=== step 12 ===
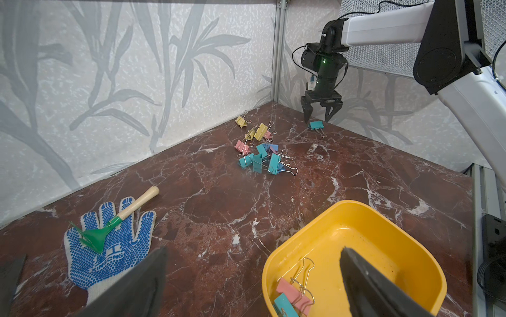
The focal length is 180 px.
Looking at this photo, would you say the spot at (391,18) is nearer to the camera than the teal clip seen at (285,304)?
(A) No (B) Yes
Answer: (A) No
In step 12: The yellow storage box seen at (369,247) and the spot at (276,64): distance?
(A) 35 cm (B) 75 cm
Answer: (B) 75 cm
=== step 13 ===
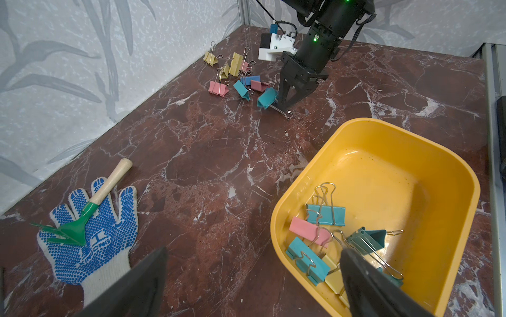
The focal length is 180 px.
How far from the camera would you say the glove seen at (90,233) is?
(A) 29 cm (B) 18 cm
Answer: (A) 29 cm
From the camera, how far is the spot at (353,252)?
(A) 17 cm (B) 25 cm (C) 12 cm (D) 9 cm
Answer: (D) 9 cm
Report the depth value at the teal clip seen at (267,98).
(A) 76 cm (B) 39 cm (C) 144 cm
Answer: (B) 39 cm
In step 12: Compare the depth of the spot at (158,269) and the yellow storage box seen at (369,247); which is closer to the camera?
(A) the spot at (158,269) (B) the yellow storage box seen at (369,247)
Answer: (A) the spot at (158,269)
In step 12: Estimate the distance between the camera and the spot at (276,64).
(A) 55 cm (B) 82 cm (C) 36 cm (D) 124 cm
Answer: (B) 82 cm
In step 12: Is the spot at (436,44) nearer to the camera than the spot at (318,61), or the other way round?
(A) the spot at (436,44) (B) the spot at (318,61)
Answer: (A) the spot at (436,44)
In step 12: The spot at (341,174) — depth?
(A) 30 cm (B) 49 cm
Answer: (B) 49 cm
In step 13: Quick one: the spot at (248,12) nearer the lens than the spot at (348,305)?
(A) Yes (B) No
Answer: (B) No
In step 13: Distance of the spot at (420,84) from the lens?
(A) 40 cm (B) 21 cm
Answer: (A) 40 cm
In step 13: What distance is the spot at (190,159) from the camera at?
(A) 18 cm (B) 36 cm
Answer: (B) 36 cm
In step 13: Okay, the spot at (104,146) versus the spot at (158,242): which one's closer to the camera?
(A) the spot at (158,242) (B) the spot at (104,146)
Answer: (A) the spot at (158,242)
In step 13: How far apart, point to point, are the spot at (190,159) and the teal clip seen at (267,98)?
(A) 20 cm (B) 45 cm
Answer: (A) 20 cm
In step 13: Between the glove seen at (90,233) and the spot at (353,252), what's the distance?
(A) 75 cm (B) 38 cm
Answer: (B) 38 cm
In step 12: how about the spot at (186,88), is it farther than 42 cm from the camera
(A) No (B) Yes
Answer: (B) Yes
